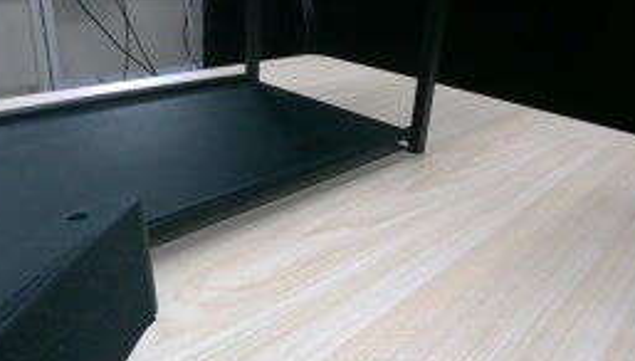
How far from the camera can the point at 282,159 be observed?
0.333 metres

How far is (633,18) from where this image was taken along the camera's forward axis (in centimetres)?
86.6

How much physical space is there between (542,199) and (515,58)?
0.812 m

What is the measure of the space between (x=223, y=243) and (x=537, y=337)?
14.3cm

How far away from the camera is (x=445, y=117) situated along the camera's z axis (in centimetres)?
45.9

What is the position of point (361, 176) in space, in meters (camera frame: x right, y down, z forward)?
(0.029, -0.002, 0.336)

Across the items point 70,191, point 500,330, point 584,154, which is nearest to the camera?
point 500,330

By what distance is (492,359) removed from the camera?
19.0cm

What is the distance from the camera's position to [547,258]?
0.838 ft

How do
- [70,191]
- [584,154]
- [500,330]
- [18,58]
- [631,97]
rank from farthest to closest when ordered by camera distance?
[18,58]
[631,97]
[584,154]
[70,191]
[500,330]

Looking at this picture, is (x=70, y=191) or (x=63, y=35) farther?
(x=63, y=35)

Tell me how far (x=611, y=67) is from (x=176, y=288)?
3.056ft

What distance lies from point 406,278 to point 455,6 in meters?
1.004

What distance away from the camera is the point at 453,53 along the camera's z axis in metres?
1.149

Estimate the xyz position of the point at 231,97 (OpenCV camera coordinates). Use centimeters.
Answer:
(-6.9, -6.8, 44.4)

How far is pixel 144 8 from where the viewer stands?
5.580 feet

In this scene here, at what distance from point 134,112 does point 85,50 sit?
4.512 ft

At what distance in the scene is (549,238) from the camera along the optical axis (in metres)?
0.274

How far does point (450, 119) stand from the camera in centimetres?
45.5

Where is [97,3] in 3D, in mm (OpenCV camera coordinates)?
(-632, -513, 1602)

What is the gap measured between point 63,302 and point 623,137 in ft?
1.574

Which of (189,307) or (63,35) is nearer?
(189,307)

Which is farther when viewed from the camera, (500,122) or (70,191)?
(500,122)
